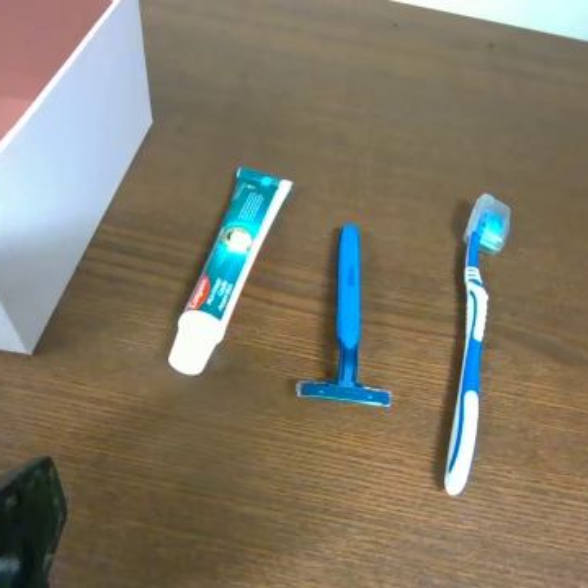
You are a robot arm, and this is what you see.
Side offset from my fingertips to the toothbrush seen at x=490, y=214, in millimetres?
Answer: 105 millimetres to the right or so.
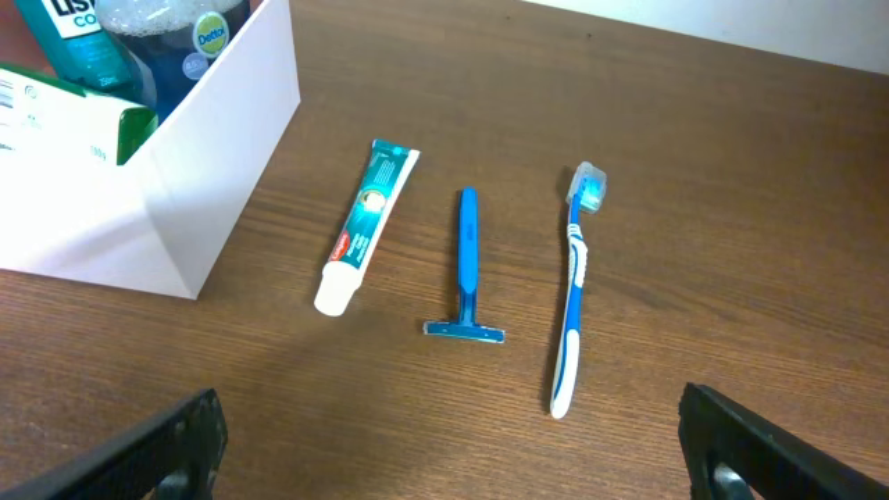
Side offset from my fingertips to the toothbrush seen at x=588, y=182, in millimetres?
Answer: 103 millimetres to the right or so.
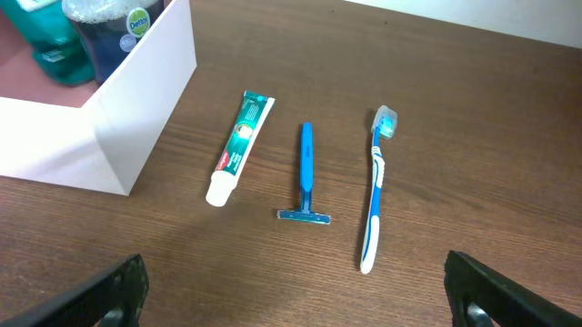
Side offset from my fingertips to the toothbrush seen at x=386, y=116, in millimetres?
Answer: 107 millimetres to the right or so.
